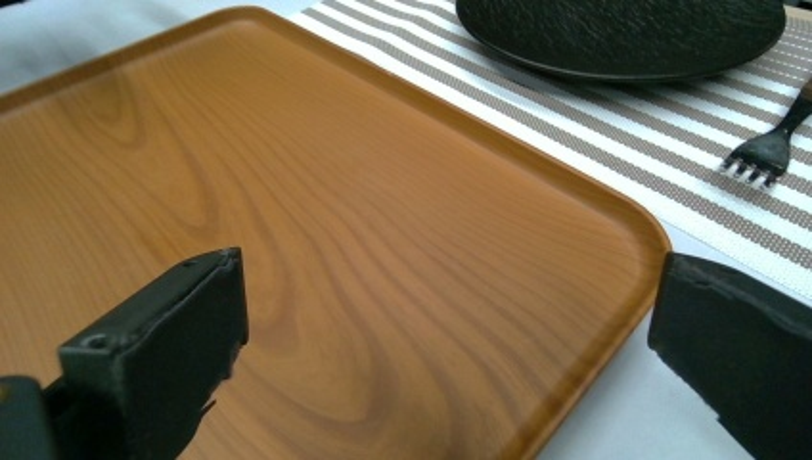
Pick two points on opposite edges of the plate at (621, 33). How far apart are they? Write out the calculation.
True size ≈ 17.2 cm
Edge pixels: (477, 40), (778, 40)
Size in pixels = 778 - 477 = 301 px
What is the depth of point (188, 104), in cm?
27.8
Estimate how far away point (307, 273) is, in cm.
18.5
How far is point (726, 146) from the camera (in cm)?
22.2
